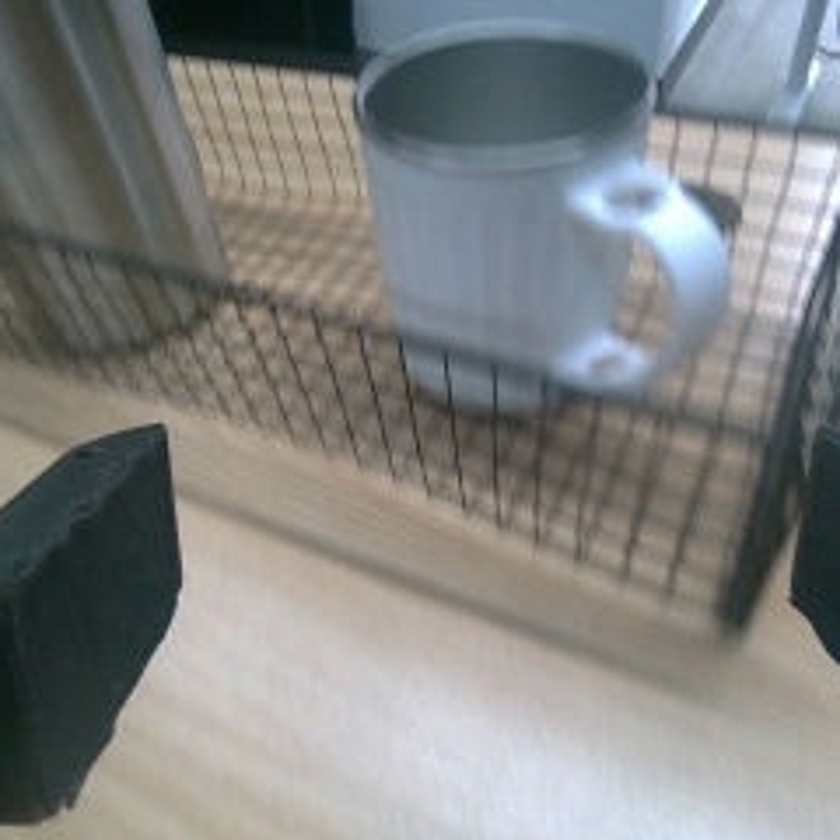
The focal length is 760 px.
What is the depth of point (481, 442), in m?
0.263
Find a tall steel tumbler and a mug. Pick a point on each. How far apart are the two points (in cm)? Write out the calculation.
Tall steel tumbler: at (36, 75), depth ≈ 24.0 cm
Mug: at (505, 103), depth ≈ 26.1 cm
Difference in the image plane ≈ 15.1 cm
Depth difference = 26.1 − 24.0 = 2.1 cm
Straight-line distance = √(difference in the image plane² + depth difference²) = √(15.1² + 2.1²) = 15.2 cm
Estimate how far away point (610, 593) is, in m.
0.221
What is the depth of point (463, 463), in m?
0.258
